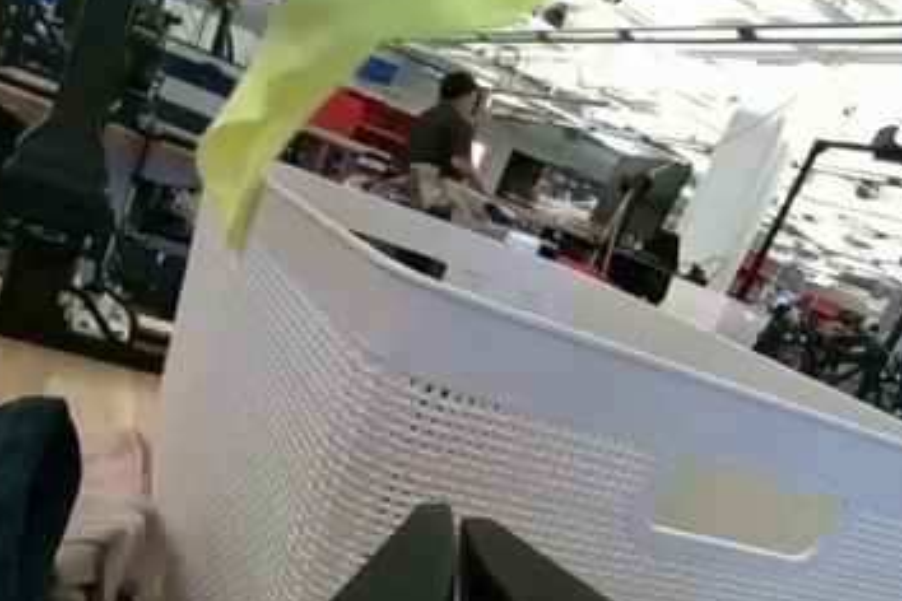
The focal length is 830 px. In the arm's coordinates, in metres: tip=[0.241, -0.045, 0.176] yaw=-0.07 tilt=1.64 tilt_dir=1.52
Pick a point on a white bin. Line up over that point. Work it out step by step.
White bin: at (467, 424)
Where the gripper would land: below the picture
Gap right in the picture ≈ 0.020 m
Gap up in the picture ≈ 0.111 m
Picture right, in the arm's axes = (cos(yaw), sin(yaw)) = (cos(-0.07), sin(-0.07)) = (0.998, -0.070)
Picture up, in the arm's axes = (-sin(yaw), cos(yaw)) = (0.070, 0.998)
Move = gap right * picture right + gap up * picture up = 0.020 * (0.998, -0.070) + 0.111 * (0.070, 0.998) = (0.028, 0.109) m
Target = tip + move = (0.241, -0.045) + (0.028, 0.109) = (0.269, 0.064) m
Length of the move = sqrt(0.028^2 + 0.109^2) = 0.113 m
Lined up already (within 0.02 m)? 0.113 >= 0.02, so no
